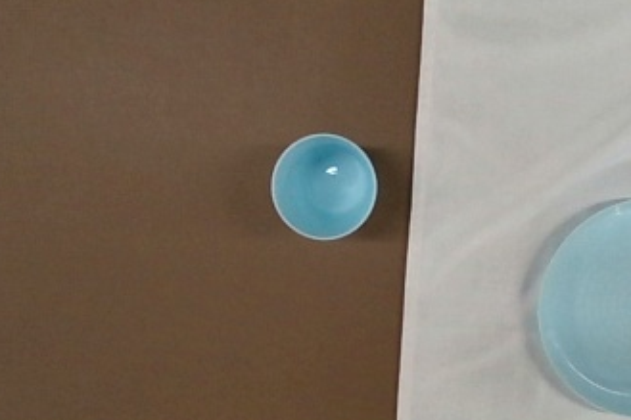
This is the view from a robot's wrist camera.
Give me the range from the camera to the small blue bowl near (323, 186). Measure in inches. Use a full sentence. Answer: In this image, the depth of the small blue bowl near (323, 186) is roughly 24.0 in.
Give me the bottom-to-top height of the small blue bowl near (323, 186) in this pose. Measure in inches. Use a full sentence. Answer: As it sits, the small blue bowl near (323, 186) is 1.2 in tall.
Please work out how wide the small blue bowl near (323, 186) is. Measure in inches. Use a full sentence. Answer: Width-wise, the small blue bowl near (323, 186) comes in at 3.2 in.
